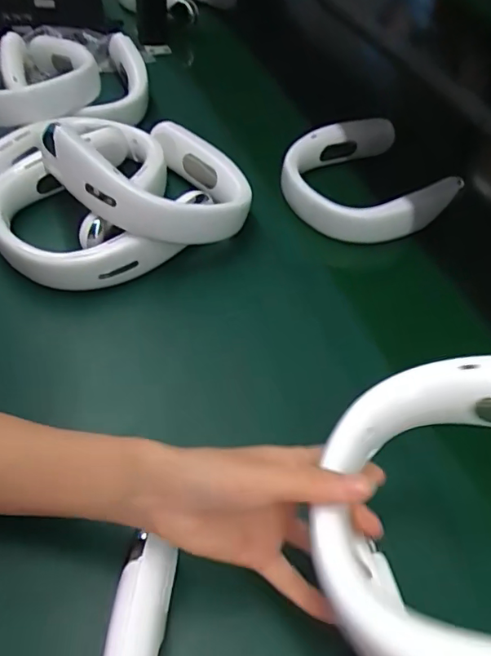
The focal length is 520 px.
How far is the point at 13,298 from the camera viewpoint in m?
0.54

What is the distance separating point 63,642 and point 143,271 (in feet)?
1.06

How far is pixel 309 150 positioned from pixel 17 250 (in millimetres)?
386

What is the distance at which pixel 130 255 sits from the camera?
20.04 inches

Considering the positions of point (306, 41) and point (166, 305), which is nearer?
point (166, 305)

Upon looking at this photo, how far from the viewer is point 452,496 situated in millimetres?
427

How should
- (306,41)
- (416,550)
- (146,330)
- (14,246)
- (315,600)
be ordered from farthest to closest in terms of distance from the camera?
1. (306,41)
2. (146,330)
3. (14,246)
4. (416,550)
5. (315,600)

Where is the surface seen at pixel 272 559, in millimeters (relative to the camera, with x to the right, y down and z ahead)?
(16, 138, 316)

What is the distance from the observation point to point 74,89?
0.65 meters

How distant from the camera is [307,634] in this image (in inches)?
13.38

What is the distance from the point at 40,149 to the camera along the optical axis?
586 millimetres

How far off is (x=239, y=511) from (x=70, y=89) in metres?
0.57

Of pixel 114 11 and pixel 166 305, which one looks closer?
pixel 166 305

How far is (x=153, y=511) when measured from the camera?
0.29 m

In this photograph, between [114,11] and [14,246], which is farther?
[114,11]

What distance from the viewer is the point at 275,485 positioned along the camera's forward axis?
10.82 inches

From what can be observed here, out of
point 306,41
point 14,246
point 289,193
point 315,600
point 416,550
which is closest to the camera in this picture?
point 315,600

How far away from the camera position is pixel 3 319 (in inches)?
21.16

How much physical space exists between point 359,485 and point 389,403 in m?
0.07

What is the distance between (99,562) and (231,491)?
16.3 centimetres

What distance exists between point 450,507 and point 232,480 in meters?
0.23

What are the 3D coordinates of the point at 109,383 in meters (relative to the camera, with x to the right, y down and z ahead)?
(-0.149, 0.060, 0.577)

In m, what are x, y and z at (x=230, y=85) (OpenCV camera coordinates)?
(-0.029, -0.462, 0.986)
